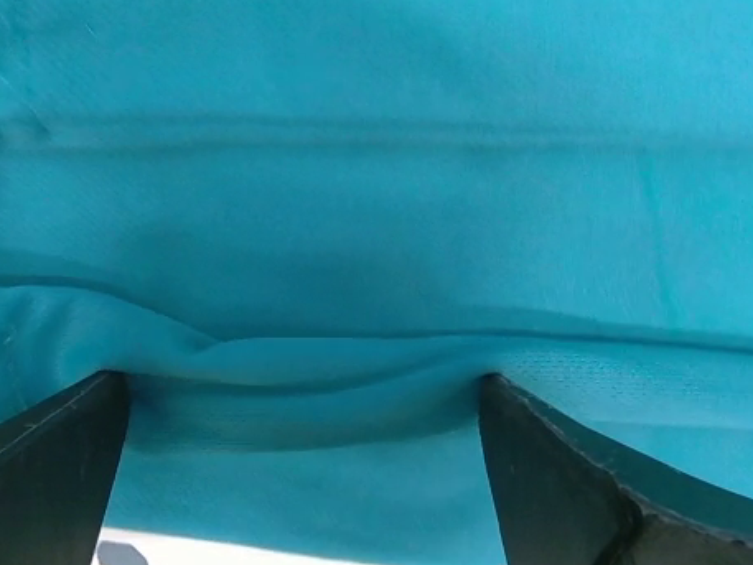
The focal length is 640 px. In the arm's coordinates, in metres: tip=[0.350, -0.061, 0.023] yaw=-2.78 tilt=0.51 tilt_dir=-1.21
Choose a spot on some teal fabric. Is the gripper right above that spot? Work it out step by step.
Teal fabric: at (302, 154)
Spot straight below the gripper: (302, 376)
Error right in the image ~ 0.000 m
Error up in the image ~ 0.053 m
Image right, in the arm's axes = (cos(yaw), sin(yaw)) = (cos(-2.78), sin(-2.78)) = (-0.935, -0.354)
Image up, in the arm's axes = (-sin(yaw), cos(yaw)) = (0.354, -0.935)
Move = error right * image right + error up * image up = 0.000 * (-0.935, -0.354) + 0.053 * (0.354, -0.935) = (0.019, -0.050) m
Goal = tip + move = (0.350, -0.061) + (0.019, -0.050) = (0.369, -0.111) m
Distance to move = sqrt(0.019**2 + (-0.050)**2) = 0.053 m
Lined up (within 0.02 m)? 0.053 >= 0.02, so no
